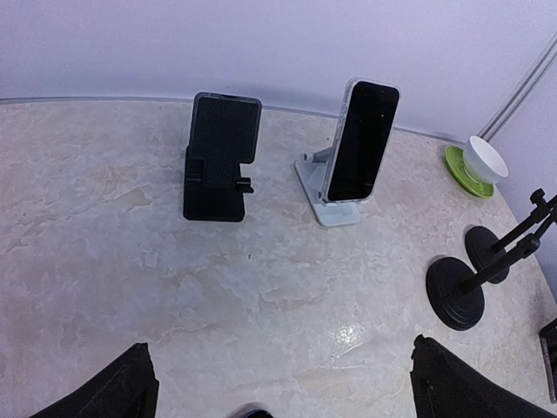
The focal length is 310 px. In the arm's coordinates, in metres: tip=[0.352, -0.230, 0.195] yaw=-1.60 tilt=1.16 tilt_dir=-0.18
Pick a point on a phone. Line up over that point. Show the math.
Phone: at (364, 126)
Going straight down, the gripper lands at: (215, 395)
Offset right in the image ≈ 0.118 m
Offset up in the image ≈ 0.253 m
Image right, in the arm's axes = (cos(yaw), sin(yaw)) = (cos(-1.60), sin(-1.60)) = (-0.029, -1.000)
Image up, in the arm's axes = (-sin(yaw), cos(yaw)) = (1.000, -0.029)
Move = offset right × image right + offset up × image up = 0.118 × (-0.029, -1.000) + 0.253 × (1.000, -0.029) = (0.250, -0.125) m
New position = tip + move = (0.352, -0.230) + (0.250, -0.125) = (0.602, -0.355) m
Length of the move = √(0.250² + (-0.125)²) = 0.280 m
Lined up before moving (within 0.02 m)? 0.280 ≥ 0.02, so no
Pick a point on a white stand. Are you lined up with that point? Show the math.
White stand: at (332, 213)
Going straight down, the gripper lands at: (215, 395)
Offset right in the image ≈ 0.128 m
Offset up in the image ≈ 0.220 m
Image right, in the arm's axes = (cos(yaw), sin(yaw)) = (cos(-1.60), sin(-1.60)) = (-0.029, -1.000)
Image up, in the arm's axes = (-sin(yaw), cos(yaw)) = (1.000, -0.029)
Move = offset right × image right + offset up × image up = 0.128 × (-0.029, -1.000) + 0.220 × (1.000, -0.029) = (0.216, -0.134) m
New position = tip + move = (0.352, -0.230) + (0.216, -0.134) = (0.568, -0.364) m
Length of the move = √(0.216² + (-0.134)²) = 0.254 m
Lined up (within 0.02 m)? 0.254 ≥ 0.02, so no
